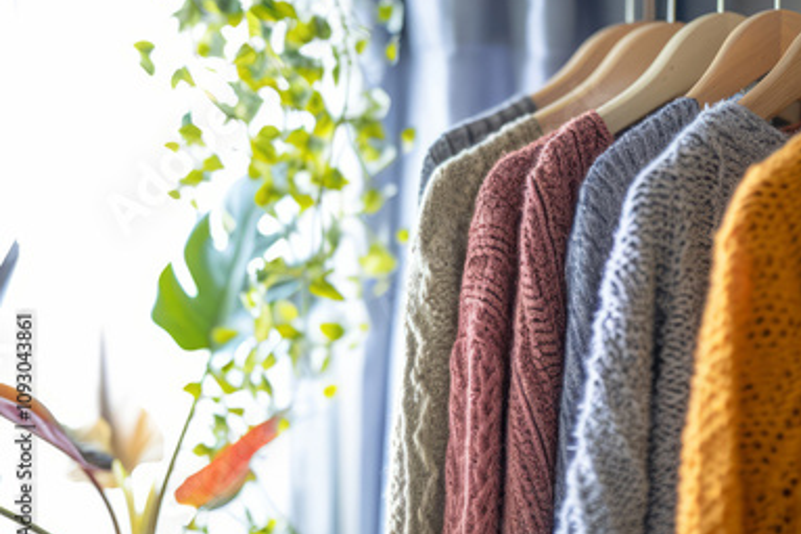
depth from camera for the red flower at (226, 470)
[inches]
46.2 in

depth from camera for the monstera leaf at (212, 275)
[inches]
45.9 in

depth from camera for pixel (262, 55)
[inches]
46.7 in

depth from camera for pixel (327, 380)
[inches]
51.7 in

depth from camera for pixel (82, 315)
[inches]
44.8 in

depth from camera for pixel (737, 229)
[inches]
27.8 in

